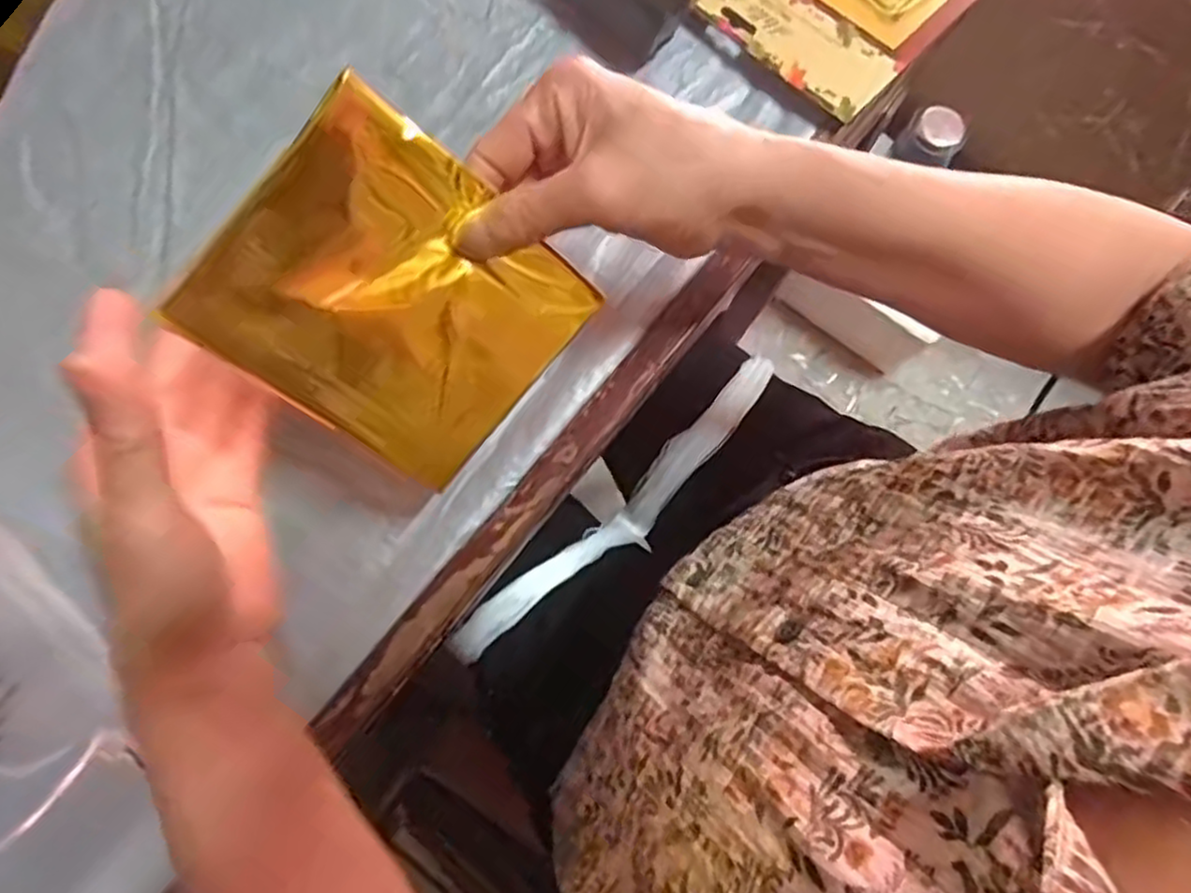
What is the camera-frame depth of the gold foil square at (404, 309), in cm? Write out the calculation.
Opposite edges: (250, 192), (513, 410)
Actual span across the line of sight ~ 14.1 cm
Span in pixels = sqrt((513 - 250)**2 + (410 - 192)**2) = 342 px
Focal length ~ 700 px
Distance from the camera = focal length * actual span / span in pixels = 700 * 14.1 / 342 = 28.9 cm
